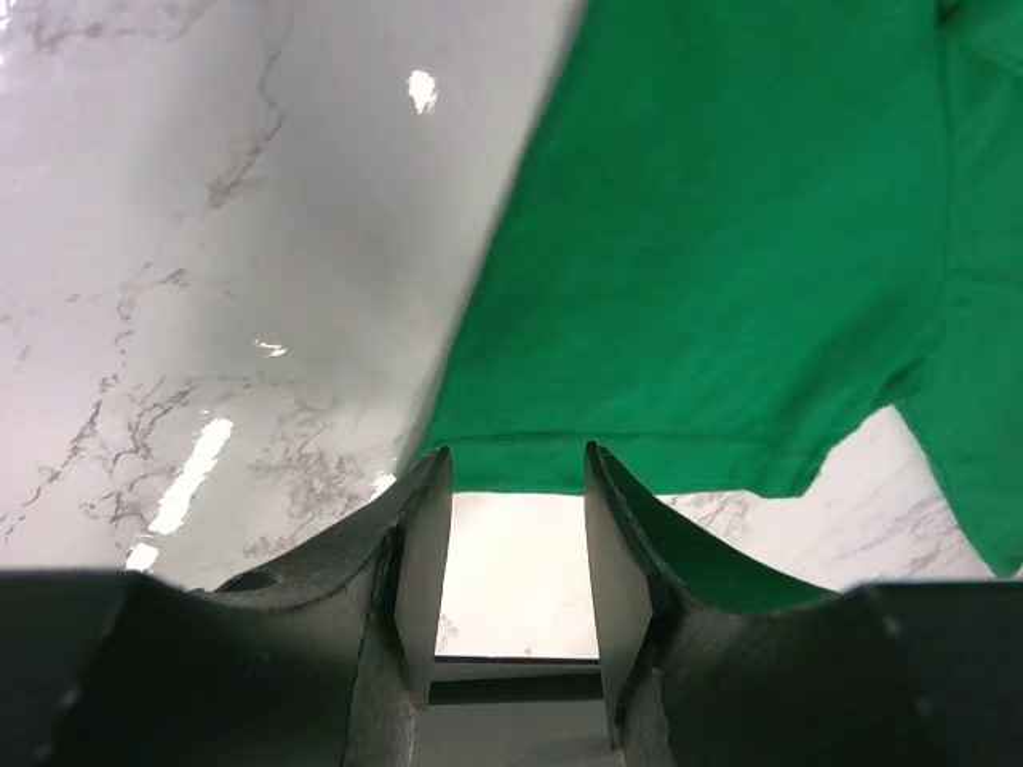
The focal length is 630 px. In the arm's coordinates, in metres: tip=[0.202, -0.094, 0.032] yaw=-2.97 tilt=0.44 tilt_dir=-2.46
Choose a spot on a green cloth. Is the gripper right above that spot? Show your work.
Green cloth: at (715, 283)
Where the gripper would land: (478, 402)
Gap right in the image ≈ 0.067 m
Gap up in the image ≈ 0.024 m
Image right, in the arm's axes = (cos(yaw), sin(yaw)) = (cos(-2.97), sin(-2.97)) = (-0.985, -0.171)
Image up, in the arm's axes = (-sin(yaw), cos(yaw)) = (0.171, -0.985)
Move = gap right × image right + gap up × image up = 0.067 × (-0.985, -0.171) + 0.024 × (0.171, -0.985) = (-0.062, -0.035) m
New position = tip + move = (0.202, -0.094) + (-0.062, -0.035) = (0.140, -0.129) m
Length of the move = √((-0.062)² + (-0.035)²) = 0.071 m
Lined up (within 0.02 m)? 0.071 ≥ 0.02, so no
